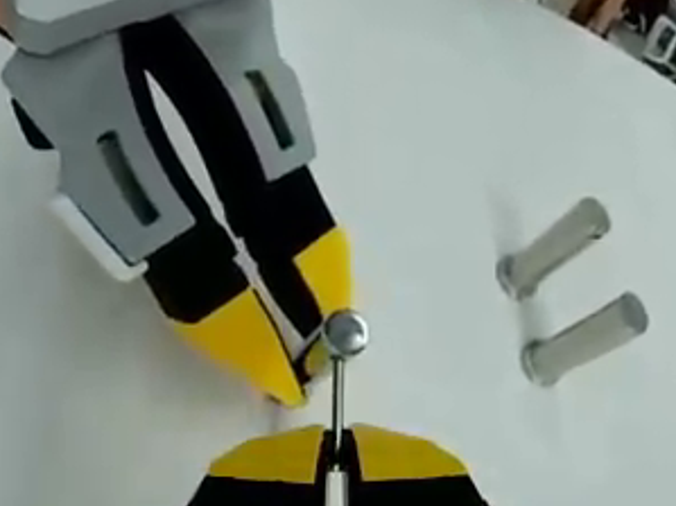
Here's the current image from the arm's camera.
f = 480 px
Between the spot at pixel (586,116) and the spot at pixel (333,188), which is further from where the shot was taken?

the spot at pixel (586,116)

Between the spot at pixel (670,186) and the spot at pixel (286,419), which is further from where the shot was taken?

the spot at pixel (670,186)

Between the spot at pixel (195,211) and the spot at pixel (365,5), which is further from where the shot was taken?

the spot at pixel (365,5)

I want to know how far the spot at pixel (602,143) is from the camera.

36.0 cm

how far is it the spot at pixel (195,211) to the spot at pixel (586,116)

37.9 cm

